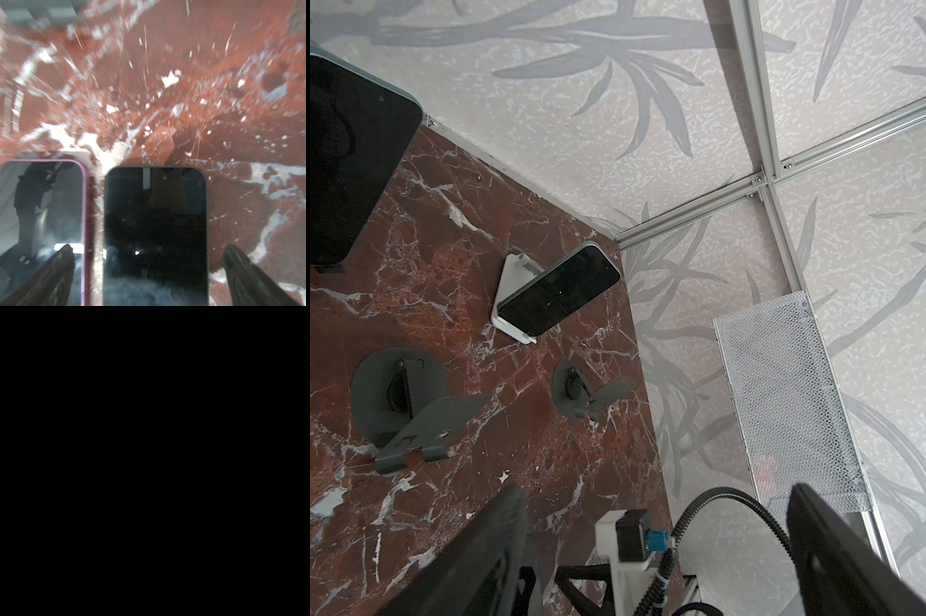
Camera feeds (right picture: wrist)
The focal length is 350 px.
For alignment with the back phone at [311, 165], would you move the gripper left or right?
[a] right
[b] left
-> [b]
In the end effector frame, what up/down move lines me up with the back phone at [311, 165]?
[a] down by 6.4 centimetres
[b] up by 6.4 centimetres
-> [b]
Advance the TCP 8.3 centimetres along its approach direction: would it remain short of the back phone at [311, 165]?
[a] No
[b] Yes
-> [b]
